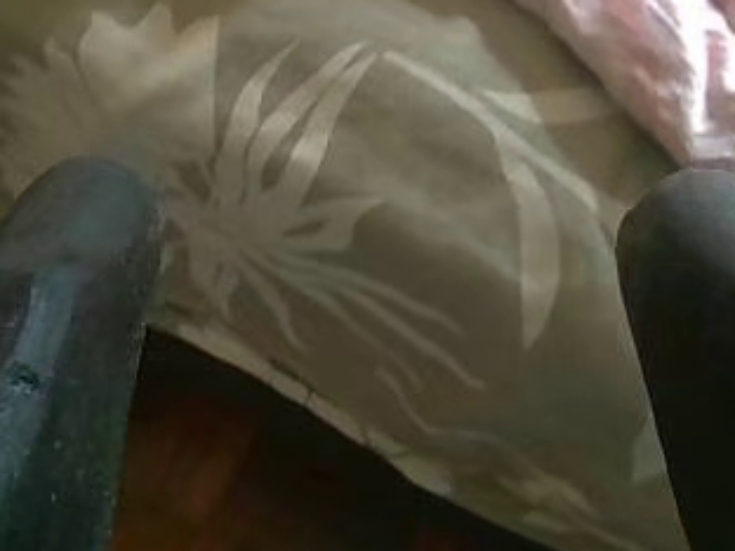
Prompt: Pixel (114, 441) is how far from the camera in cm?
Response: Around 7.8 cm.

Prompt: In this picture, how far from the camera is pixel (540, 163) in cm?
Response: Estimated at 29.1 cm.

Prompt: What distance is pixel (286, 161) from the camera at in cm?
Response: 30.1 cm from the camera.

Prompt: Distance of pixel (274, 24) from the lens in cm?
Response: Depth: 29.0 cm.

Prompt: Pixel (53, 462) and pixel (590, 274): distance in cm?
Response: Estimated: 24.9 cm.

Prompt: If I'm looking through this camera, how far away is pixel (53, 462) in cm?
Response: It's about 6.3 cm away.

Prompt: What is the Euclidean distance between pixel (286, 161) and pixel (519, 462) in cm?
Response: Around 15.7 cm.

Prompt: Depth-wise, pixel (519, 462) or pixel (590, 274): which comes first?
Response: It looks like pixel (590, 274) is nearer.

